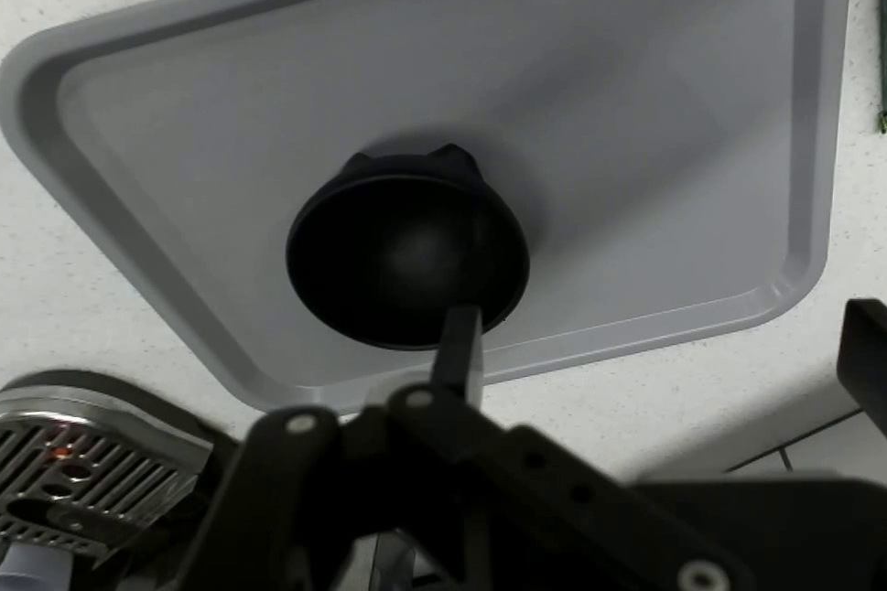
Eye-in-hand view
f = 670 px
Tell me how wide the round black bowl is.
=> 118 millimetres
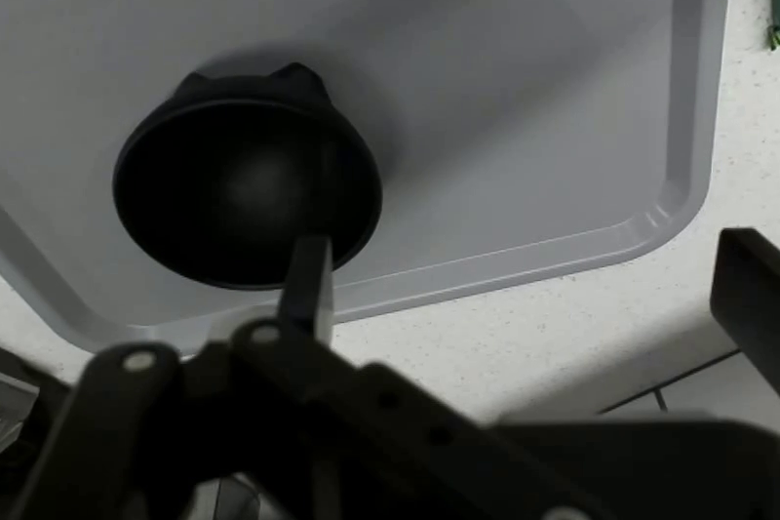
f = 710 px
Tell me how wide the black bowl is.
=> 118 millimetres
